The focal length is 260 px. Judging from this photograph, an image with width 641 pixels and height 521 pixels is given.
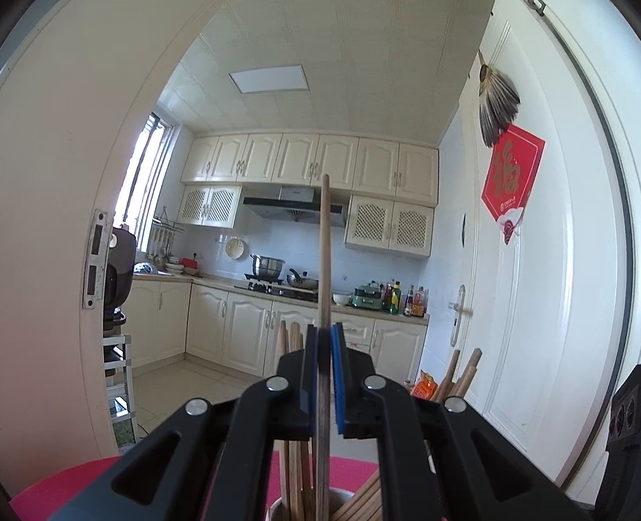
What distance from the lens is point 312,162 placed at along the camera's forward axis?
2311 millimetres

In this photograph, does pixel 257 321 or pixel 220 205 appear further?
pixel 220 205

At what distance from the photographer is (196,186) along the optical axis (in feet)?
8.57

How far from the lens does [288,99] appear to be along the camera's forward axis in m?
1.88

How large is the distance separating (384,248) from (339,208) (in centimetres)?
52.5

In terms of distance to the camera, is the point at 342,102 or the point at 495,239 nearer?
the point at 495,239

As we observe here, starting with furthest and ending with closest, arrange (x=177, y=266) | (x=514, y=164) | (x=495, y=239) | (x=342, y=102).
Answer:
(x=177, y=266) → (x=342, y=102) → (x=495, y=239) → (x=514, y=164)

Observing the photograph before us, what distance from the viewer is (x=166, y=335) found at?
1883 mm

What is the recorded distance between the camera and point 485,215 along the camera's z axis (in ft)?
2.67

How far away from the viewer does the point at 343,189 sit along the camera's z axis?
88.76 inches

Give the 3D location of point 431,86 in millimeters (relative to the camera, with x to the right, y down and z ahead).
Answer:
(766, -1216, 1398)

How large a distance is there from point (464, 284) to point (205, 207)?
2533 millimetres

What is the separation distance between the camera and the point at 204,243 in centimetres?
280.5

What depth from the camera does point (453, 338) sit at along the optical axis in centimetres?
91.6

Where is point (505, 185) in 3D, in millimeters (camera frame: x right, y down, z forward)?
(578, -238, 641)

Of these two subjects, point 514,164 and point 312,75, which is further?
point 312,75

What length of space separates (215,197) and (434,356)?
2497mm

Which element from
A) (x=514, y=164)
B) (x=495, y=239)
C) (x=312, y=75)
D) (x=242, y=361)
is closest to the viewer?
(x=514, y=164)

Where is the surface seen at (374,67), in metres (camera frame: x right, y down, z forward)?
(0.355, -1.284, 1.352)

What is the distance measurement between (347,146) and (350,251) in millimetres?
1017

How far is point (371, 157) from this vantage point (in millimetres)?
2231

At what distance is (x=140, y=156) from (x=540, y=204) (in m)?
2.94

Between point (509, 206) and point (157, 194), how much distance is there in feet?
9.19
